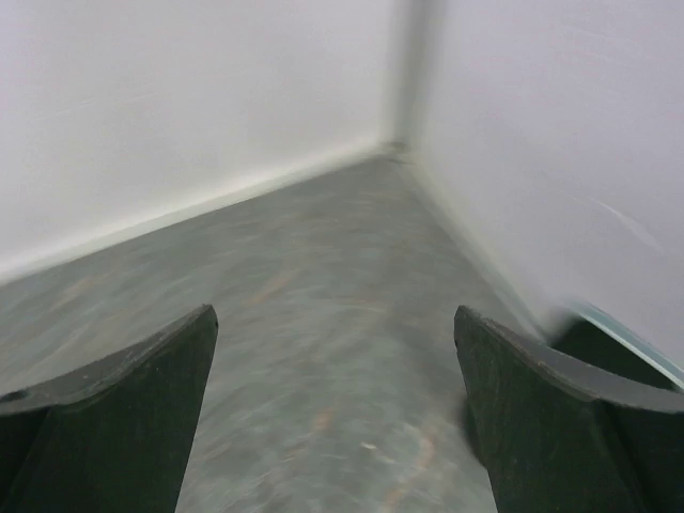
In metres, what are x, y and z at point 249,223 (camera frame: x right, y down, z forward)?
(-0.128, -0.047, 0.591)

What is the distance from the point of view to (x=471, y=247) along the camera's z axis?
56.5 cm

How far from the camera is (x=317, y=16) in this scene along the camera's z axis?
1.621 ft

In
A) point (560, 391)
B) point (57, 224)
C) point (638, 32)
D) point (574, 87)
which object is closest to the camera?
point (560, 391)

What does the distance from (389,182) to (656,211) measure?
350mm

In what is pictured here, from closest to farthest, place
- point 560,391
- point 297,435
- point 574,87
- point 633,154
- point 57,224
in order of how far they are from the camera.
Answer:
point 560,391, point 633,154, point 574,87, point 297,435, point 57,224

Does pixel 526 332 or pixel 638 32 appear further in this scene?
pixel 526 332

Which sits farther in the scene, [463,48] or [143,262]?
[143,262]

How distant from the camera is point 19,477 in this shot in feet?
0.19

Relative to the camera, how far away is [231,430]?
43.9 cm

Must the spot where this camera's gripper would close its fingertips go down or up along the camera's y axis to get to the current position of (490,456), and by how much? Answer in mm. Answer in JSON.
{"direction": "down", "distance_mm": 35}

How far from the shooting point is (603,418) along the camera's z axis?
66 mm

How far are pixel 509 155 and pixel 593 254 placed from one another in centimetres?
14.7

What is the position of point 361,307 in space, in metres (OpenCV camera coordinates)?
(0.027, 0.061, 0.517)

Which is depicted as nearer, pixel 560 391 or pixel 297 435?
pixel 560 391

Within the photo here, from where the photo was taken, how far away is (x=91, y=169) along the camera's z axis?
51.0 cm

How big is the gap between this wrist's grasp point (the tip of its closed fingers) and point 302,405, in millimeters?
336

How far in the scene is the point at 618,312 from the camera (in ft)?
1.40

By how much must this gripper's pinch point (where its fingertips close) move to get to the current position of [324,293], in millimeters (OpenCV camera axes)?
(-18, 25, 380)

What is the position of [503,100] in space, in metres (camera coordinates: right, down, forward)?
(0.184, -0.176, 0.467)

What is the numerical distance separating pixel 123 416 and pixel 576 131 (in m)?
0.44

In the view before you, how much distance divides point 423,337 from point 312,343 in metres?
0.13

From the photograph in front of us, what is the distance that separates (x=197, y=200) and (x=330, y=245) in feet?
0.70

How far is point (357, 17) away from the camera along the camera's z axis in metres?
0.52

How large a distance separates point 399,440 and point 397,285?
18.5 centimetres

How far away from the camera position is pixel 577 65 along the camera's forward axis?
0.37 meters

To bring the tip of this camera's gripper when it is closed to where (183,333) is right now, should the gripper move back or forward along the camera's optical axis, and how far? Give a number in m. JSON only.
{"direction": "back", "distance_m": 0.031}
